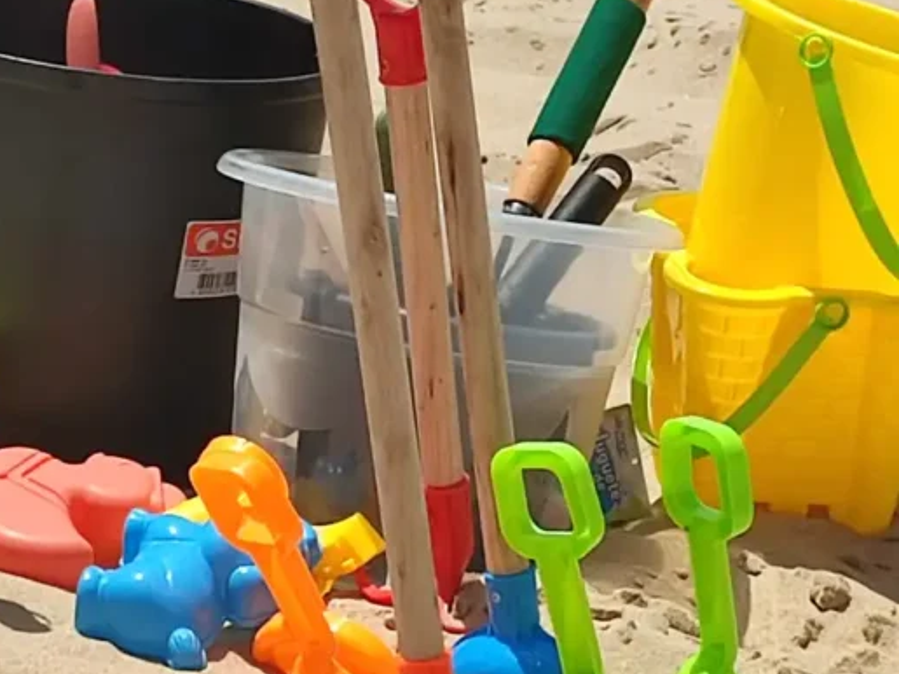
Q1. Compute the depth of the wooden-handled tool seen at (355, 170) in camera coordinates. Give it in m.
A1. 1.6 m

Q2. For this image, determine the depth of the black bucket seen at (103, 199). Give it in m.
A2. 2.0 m

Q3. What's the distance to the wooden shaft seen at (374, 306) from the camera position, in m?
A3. 1.6 m

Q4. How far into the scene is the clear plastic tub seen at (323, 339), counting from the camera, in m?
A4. 2.0 m

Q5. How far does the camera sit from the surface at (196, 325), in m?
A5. 2.1 m

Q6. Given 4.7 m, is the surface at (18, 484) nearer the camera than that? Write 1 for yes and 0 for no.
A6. 1

